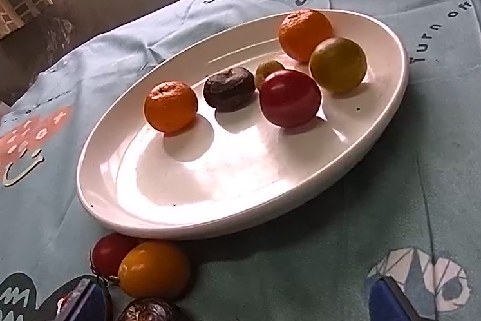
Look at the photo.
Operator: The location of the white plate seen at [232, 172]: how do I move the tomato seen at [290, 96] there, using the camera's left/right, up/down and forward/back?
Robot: 36mm left, 47mm down and 13mm forward
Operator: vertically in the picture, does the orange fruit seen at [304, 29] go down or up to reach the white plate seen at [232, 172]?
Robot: down
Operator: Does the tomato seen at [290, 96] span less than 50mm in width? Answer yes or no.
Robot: yes
